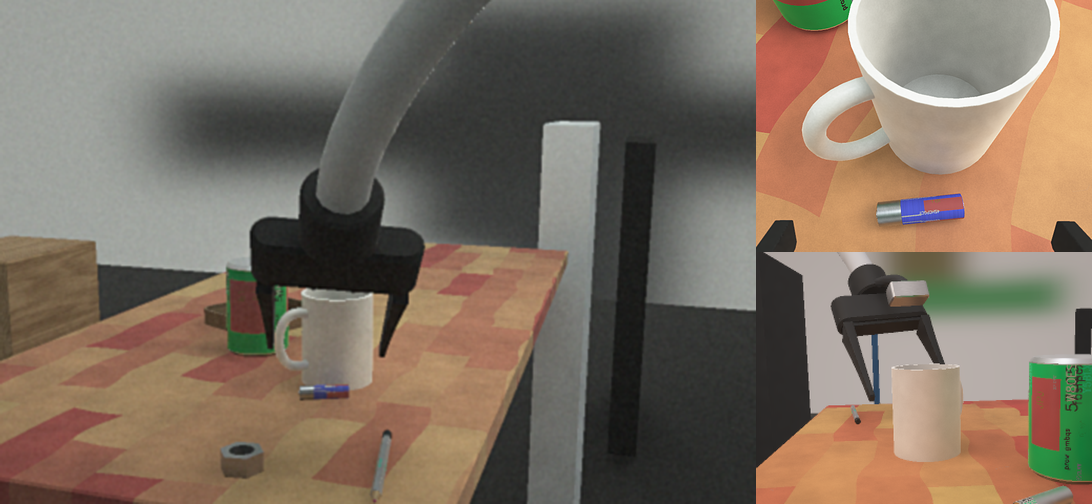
**Please tell me the depth of the battery @ 920,210 as seen from the camera. Report lengths in centimetres. Reply in plain English.**
15.3 centimeters.

**farther from camera: the point at 814,239 than the point at 1057,122? Write 1 for yes and 0 for no.**
0

**Tell me which of the point at 979,224 and the mug @ 937,67 is more distant from the lens. Reply in plain English.**
The mug @ 937,67, I'd say.

**Can you measure the point at 814,239 to the battery @ 920,210? Report lengths in centimetres. Reply in plain English.**
Looks like 6.8 centimeters.

**How far from the camera would you say the point at 913,206 is? Report lengths in centimetres. Reply in plain English.**
Approximately 15.4 centimeters.

**What's the depth of the point at 1062,178 in this frame? Report lengths in centimetres. Reply in plain English.**
It's roughly 17.5 centimeters from the lens.

**Taking depth into account, what's the distance between the point at 802,242 and the mug @ 937,67? Report lengths in centimetres. Reply in plain English.**
Looks like 14.3 centimeters.

**distance from camera to the point at 802,242? Report lengths in centimetres. Reply in plain English.**
I'd say 15.9 centimeters.

